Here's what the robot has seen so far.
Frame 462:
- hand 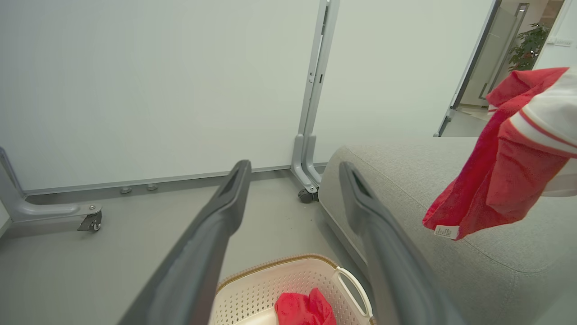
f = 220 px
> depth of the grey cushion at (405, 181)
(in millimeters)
About 517 mm
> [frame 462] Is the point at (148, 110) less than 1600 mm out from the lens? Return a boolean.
True
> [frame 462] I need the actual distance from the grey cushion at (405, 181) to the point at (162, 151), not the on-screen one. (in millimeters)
About 771 mm
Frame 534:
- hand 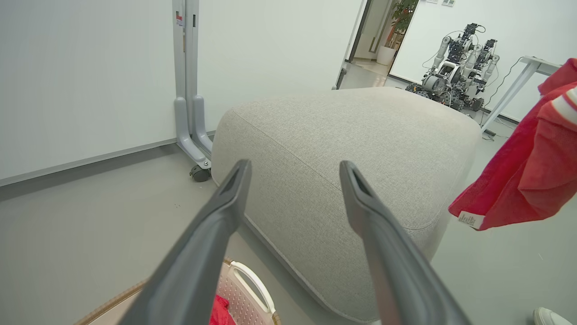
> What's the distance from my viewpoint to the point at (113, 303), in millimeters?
About 314 mm
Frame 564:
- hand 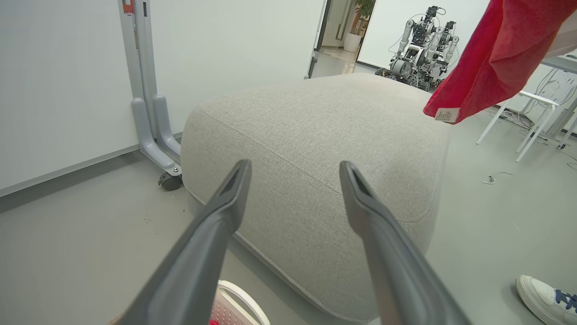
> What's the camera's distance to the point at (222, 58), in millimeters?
About 845 mm
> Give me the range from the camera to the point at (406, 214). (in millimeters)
About 314 mm
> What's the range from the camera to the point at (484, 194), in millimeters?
About 1048 mm
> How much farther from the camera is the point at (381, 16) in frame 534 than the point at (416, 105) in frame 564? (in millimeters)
3270 mm
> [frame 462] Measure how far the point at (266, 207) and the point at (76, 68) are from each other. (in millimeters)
About 726 mm
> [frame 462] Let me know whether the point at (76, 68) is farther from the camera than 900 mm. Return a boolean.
False
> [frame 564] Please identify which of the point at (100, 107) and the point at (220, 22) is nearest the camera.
The point at (100, 107)
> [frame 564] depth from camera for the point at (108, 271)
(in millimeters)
About 466 mm
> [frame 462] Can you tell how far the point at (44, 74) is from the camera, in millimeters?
About 549 mm
